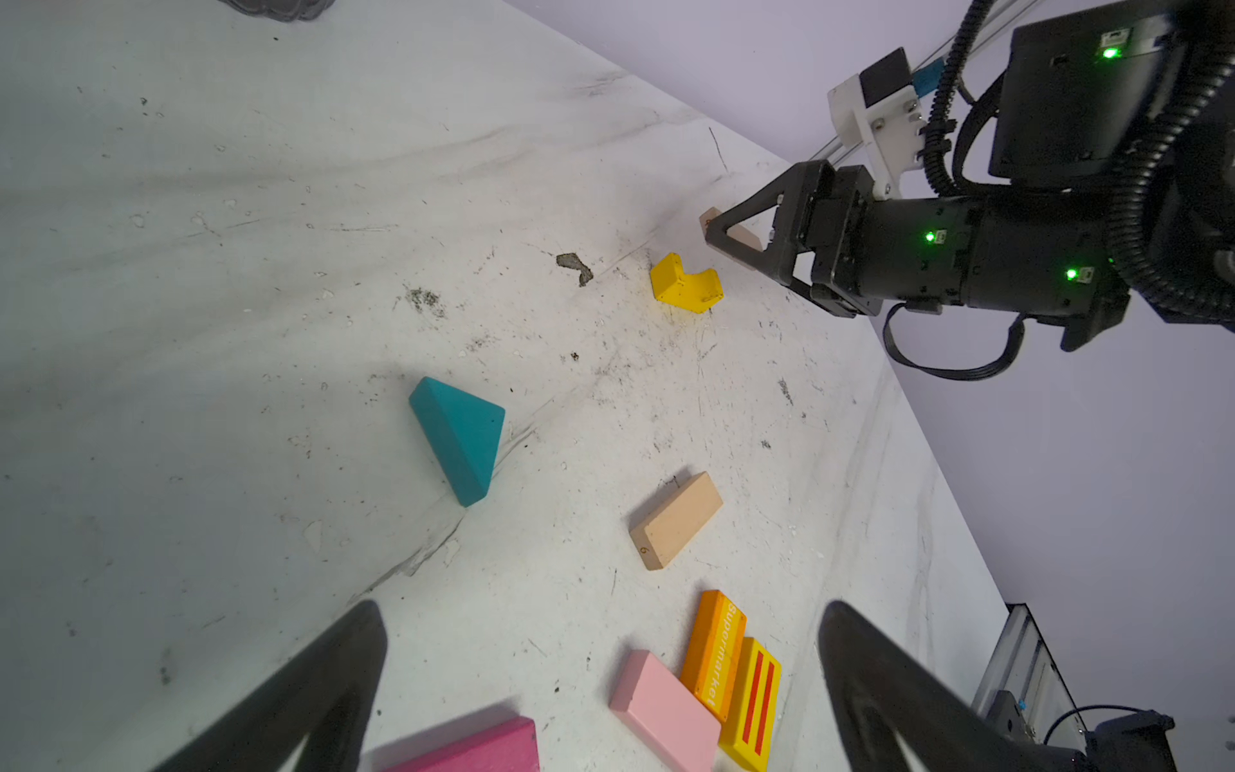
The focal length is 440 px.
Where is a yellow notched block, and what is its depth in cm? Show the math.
Pixel: (686, 284)
Opposite edges: (651, 270), (721, 299)
Apparent size = √((721 − 651)² + (299 − 270)²) = 76 px
Actual size ≈ 6.7 cm
Depth = focal length × actual size / apparent size = 440 × 6.7 / 76 = 38.8 cm
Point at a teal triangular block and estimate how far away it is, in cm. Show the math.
Pixel: (460, 435)
Opposite edges: (432, 448), (505, 412)
Apparent size = √((505 − 432)² + (448 − 412)²) = 81 px
Actual size ≈ 3.8 cm
Depth = focal length × actual size / apparent size = 440 × 3.8 / 81 = 20.6 cm
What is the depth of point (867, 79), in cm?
27.3
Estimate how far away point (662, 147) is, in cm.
48.8
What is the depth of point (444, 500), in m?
0.211
